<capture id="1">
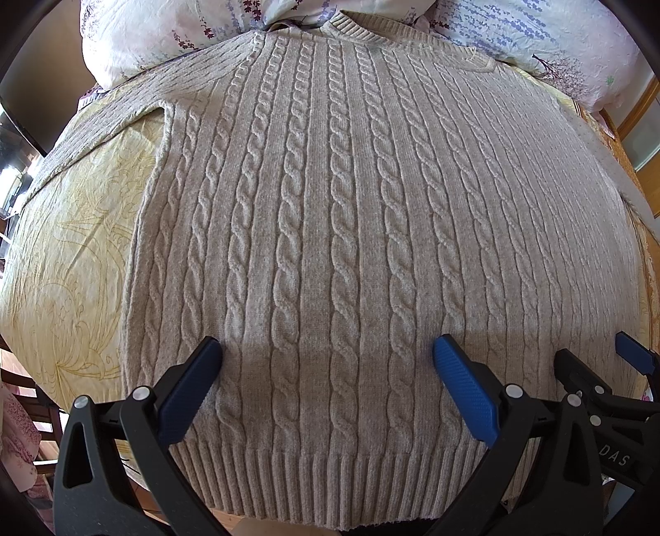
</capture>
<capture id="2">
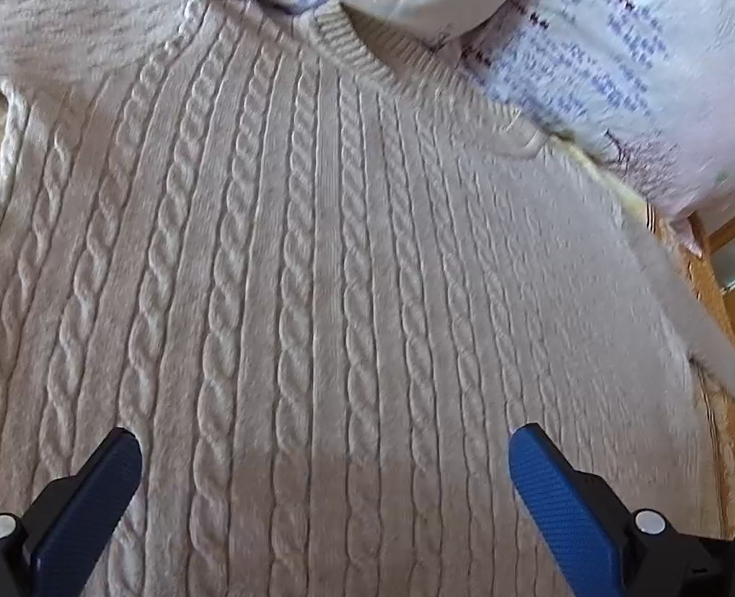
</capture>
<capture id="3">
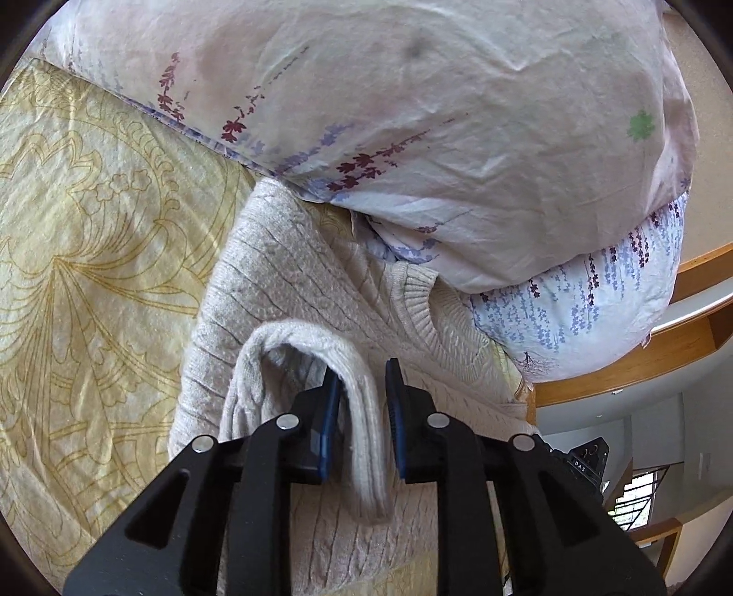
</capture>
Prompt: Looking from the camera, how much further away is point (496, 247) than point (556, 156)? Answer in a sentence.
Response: Point (496, 247) is farther by 8.0 centimeters.

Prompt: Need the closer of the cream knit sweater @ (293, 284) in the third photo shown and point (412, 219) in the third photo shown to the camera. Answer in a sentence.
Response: The cream knit sweater @ (293, 284) in the third photo shown is nearer the lens.

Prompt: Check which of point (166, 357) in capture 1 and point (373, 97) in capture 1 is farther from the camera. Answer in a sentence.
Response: Point (373, 97) in capture 1 is the farther one.

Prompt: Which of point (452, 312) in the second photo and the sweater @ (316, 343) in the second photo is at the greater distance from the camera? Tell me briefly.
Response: Looks like point (452, 312) in the second photo.

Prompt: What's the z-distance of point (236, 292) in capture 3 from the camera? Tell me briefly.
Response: Approximately 10.4 centimeters.

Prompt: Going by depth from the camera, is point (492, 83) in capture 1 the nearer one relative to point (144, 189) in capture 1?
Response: no

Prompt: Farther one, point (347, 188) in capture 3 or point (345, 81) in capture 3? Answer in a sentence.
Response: I'd go with point (347, 188) in capture 3.

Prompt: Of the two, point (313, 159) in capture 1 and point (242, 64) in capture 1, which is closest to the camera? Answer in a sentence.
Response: Point (313, 159) in capture 1 is nearer the lens.

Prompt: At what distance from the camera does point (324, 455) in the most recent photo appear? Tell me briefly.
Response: 6.8 centimeters.

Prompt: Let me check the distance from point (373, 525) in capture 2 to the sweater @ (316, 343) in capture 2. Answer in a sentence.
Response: The distance is about 7.1 centimeters.

